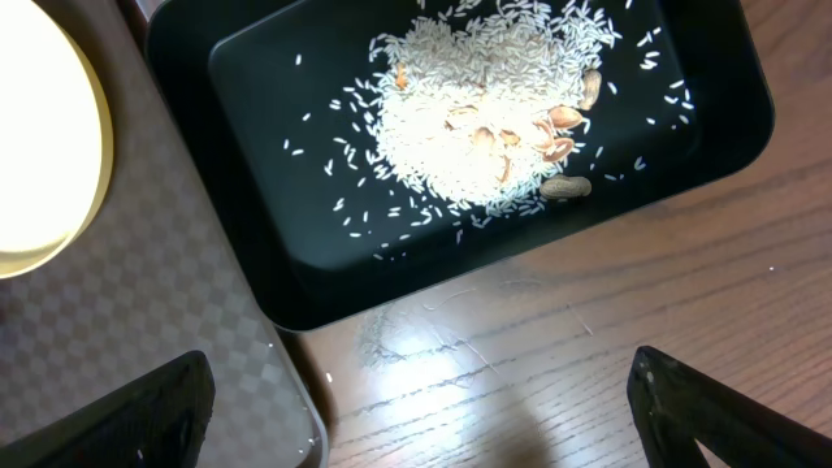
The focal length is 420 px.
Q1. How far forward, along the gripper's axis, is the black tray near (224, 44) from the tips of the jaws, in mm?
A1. approximately 203 millimeters

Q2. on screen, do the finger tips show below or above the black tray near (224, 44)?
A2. below

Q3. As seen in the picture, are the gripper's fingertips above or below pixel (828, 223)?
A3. below

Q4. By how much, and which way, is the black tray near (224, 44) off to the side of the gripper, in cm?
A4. left 11.4 centimeters

